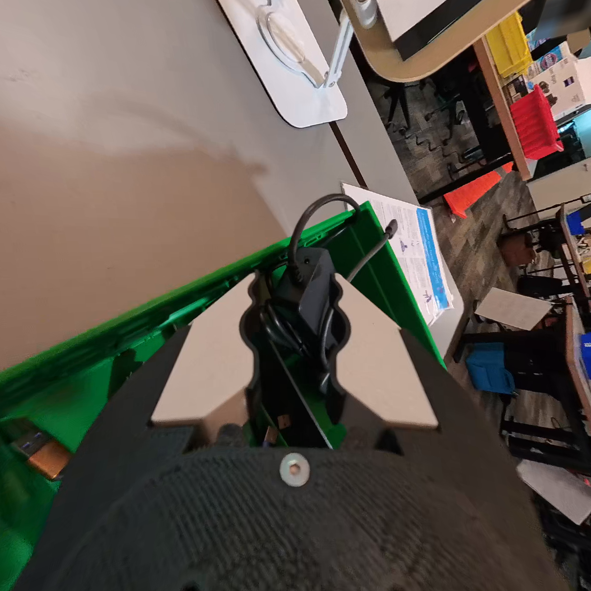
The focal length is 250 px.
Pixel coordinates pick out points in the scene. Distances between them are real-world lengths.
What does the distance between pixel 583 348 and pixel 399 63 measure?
2.398 meters

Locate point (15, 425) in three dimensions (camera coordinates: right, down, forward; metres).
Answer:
(-0.158, 0.073, 0.141)

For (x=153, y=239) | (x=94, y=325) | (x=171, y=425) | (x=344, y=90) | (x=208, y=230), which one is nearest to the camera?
(x=171, y=425)

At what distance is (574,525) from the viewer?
2.426 meters

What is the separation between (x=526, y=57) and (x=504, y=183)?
4.287 m

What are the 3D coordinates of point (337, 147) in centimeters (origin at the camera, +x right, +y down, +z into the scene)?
(6.4, -22.8, 38.6)

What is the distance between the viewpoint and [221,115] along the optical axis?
269 mm

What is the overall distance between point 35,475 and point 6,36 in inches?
11.34

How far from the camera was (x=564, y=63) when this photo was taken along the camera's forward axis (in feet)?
4.117

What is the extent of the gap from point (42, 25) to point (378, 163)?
16.92 inches

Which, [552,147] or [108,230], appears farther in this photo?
[552,147]

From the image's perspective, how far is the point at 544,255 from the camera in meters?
4.693

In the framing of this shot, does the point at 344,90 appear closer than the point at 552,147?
Yes

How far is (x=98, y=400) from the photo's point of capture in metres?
0.167

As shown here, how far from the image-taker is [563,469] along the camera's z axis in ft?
6.487

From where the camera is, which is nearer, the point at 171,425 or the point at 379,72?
the point at 171,425

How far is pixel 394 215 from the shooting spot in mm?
447

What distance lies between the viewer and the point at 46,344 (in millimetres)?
158

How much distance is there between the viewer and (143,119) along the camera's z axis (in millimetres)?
220

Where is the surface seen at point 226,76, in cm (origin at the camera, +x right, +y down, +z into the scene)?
(-7.8, -24.7, 28.3)

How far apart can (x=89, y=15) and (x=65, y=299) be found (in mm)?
239

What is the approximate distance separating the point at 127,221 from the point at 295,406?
19.2cm

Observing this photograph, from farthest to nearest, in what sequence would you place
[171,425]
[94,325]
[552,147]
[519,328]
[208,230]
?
1. [519,328]
2. [552,147]
3. [208,230]
4. [94,325]
5. [171,425]
